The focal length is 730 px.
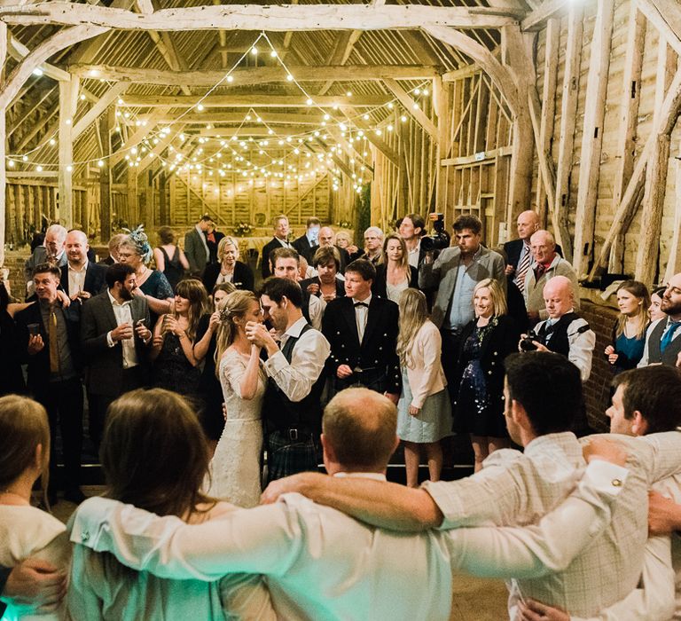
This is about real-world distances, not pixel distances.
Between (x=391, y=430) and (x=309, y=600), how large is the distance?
42 centimetres

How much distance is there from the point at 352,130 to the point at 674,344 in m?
19.2

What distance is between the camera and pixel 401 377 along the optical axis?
4.52 meters

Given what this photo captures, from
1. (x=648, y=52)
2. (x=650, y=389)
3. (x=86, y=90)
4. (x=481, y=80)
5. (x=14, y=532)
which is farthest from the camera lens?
(x=86, y=90)

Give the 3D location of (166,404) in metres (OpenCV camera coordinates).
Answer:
(-0.40, 0.22, 1.66)

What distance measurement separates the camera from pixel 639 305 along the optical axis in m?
4.39

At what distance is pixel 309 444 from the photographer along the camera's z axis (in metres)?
3.45

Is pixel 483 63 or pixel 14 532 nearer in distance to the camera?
pixel 14 532

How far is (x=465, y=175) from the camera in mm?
11938

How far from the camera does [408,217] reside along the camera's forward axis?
625 centimetres

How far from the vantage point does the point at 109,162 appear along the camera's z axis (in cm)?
1487

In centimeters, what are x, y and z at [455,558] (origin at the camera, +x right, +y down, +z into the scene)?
(25, 55, 161)

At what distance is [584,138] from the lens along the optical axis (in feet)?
23.7

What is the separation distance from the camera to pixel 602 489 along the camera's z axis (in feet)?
5.39

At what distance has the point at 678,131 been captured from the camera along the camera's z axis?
18.9 ft

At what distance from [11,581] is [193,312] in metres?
2.93

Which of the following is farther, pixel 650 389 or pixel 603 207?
pixel 603 207

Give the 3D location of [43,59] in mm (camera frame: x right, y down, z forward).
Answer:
(-3595, -3027, 8812)

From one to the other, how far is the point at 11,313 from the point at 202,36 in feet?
45.6

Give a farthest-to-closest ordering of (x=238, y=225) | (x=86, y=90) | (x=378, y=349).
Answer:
(x=238, y=225), (x=86, y=90), (x=378, y=349)

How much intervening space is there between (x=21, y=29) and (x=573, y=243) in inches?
322

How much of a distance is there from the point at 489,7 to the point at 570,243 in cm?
325

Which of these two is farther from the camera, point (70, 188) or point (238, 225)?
point (238, 225)
